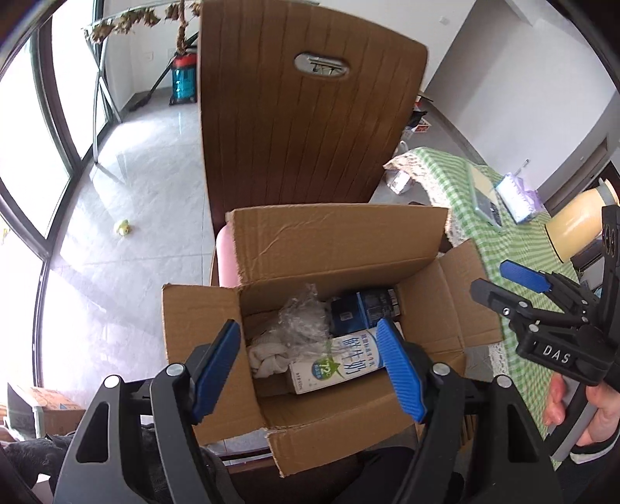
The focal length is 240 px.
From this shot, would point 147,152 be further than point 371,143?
Yes

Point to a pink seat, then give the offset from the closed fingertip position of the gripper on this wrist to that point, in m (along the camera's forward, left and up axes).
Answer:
[224, 256], offset (0.300, 0.156, 0.044)

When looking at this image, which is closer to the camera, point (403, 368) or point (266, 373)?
point (403, 368)

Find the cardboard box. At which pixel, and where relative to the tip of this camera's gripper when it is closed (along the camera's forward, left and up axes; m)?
(337,248), offset (0.139, -0.034, 0.049)

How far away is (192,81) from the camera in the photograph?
4.428 feet

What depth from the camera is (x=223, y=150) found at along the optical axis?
344mm

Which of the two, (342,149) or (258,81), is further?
(342,149)

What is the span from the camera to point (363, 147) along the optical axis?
423mm

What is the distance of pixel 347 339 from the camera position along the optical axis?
1.195 feet

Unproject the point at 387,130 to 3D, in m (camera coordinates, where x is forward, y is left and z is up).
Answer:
(0.395, -0.153, 0.253)

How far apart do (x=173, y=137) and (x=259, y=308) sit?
4.975ft

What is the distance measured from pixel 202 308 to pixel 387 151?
435 millimetres

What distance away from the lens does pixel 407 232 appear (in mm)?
294

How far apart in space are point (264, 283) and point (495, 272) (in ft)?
0.994

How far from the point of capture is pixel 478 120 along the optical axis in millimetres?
2235

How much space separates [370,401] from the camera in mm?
233

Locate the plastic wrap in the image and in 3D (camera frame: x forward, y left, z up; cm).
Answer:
(300,324), at (32.0, 1.1, -8.6)

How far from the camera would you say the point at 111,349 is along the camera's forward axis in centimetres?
65.1

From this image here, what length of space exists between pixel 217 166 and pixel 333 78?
0.245m

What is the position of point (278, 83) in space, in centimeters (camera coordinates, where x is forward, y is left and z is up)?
(29.0, 4.6, 27.2)
